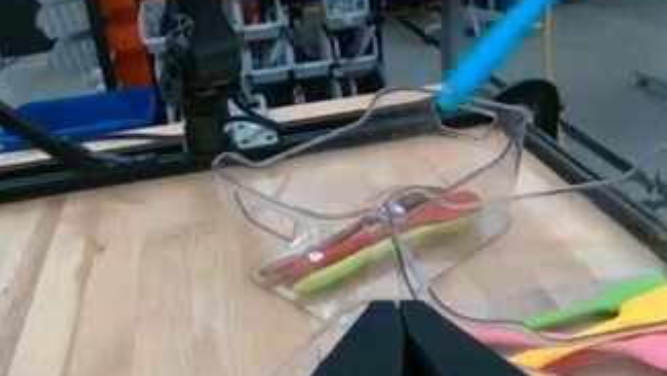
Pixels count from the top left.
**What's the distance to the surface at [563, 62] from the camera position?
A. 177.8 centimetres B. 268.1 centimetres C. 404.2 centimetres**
C. 404.2 centimetres

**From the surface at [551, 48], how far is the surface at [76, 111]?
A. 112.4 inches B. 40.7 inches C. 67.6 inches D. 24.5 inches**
A. 112.4 inches

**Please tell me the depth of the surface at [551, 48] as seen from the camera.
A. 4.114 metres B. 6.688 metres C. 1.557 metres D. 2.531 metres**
A. 4.114 metres

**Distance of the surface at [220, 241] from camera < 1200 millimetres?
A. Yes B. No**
A. Yes

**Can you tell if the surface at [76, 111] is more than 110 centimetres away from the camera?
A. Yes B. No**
A. Yes

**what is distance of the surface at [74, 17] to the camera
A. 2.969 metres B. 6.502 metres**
A. 2.969 metres

